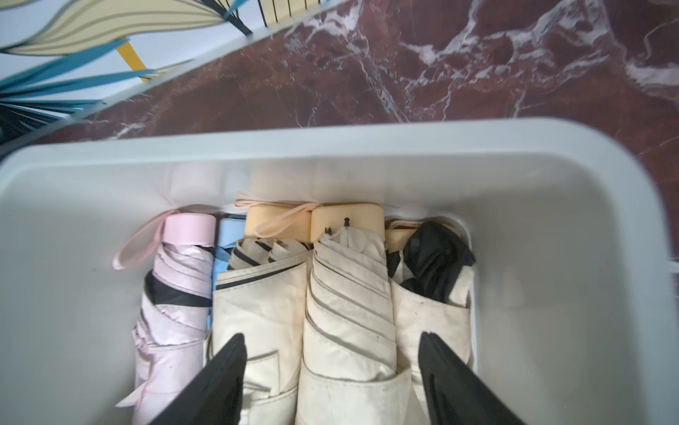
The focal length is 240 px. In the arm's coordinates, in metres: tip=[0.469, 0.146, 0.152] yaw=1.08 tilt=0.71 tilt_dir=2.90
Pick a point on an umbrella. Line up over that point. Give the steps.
Umbrella: at (352, 387)
Spot straight below the gripper: (351, 320)
Offset right in the image ≈ 0.000 m
Offset up in the image ≈ -0.033 m
Image right, in the arm's axes = (cos(yaw), sin(yaw)) = (cos(1.08), sin(1.08)) = (0.471, 0.882)
Image up, in the arm's axes = (-sin(yaw), cos(yaw)) = (-0.882, 0.471)
Move = offset right × image right + offset up × image up = 0.000 × (0.471, 0.882) + (-0.033) × (-0.882, 0.471) = (0.029, -0.016) m
Goal = tip + move = (0.469, 0.146) + (0.029, -0.016) = (0.498, 0.130) m
Distance to move = √(0.029² + (-0.016)²) = 0.033 m
Lined up already (within 0.02 m)? 0.033 ≥ 0.02, so no
